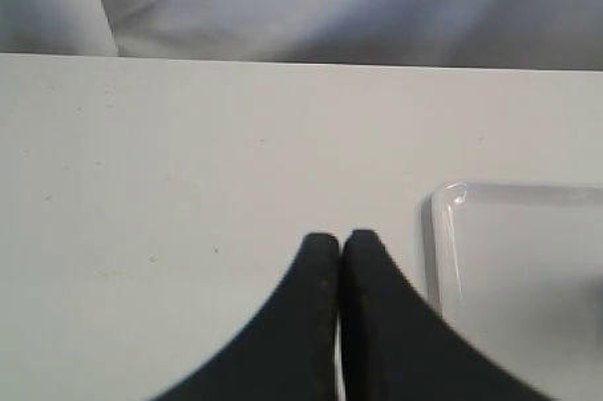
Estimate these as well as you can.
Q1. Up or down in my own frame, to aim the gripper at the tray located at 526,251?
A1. Shift down.

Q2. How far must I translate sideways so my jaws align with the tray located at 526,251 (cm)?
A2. Looks like 12.8 centimetres to the right.

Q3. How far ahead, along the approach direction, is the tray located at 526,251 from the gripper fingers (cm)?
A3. 28.9 centimetres in the pointing direction.

